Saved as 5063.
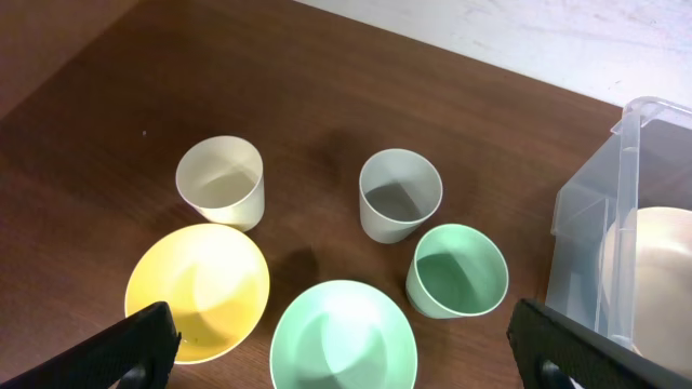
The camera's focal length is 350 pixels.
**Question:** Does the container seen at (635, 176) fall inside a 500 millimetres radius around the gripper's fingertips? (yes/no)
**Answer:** Yes

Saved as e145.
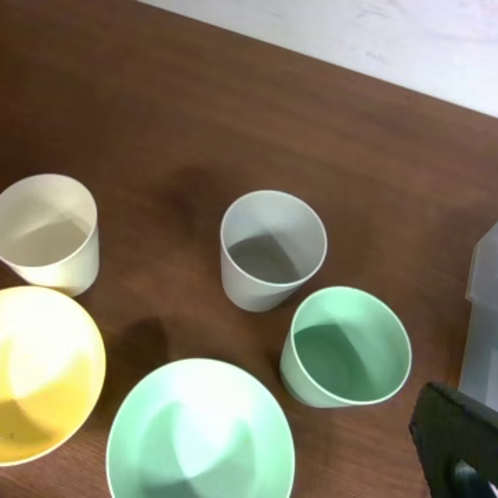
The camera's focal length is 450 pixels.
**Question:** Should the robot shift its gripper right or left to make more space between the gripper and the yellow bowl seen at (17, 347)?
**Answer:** right

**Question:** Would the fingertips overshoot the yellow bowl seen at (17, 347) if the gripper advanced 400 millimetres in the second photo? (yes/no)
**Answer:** Yes

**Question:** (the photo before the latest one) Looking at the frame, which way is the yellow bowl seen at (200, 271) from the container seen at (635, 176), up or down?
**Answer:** down

